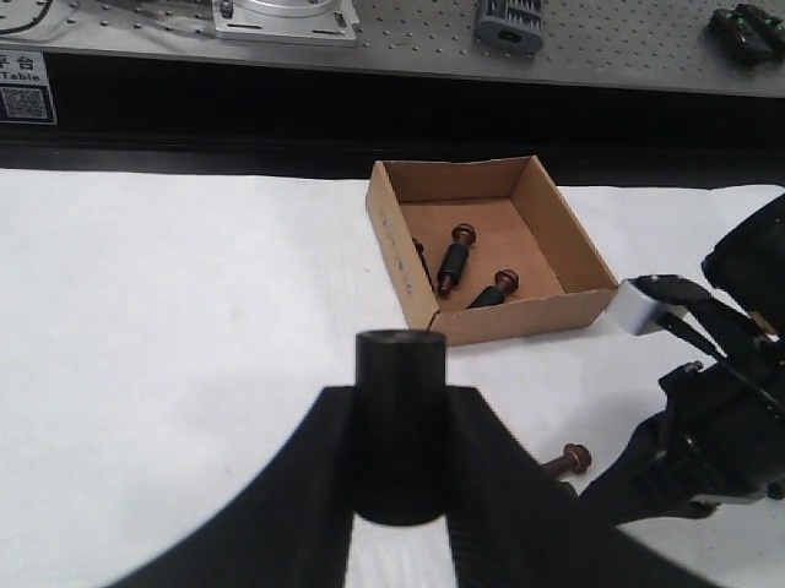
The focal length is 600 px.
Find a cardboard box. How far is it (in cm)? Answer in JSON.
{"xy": [528, 315], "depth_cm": 42.9}
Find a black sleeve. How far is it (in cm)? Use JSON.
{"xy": [454, 262], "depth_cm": 46.5}
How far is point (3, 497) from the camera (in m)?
0.313
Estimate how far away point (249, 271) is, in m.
0.438
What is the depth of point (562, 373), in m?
0.441
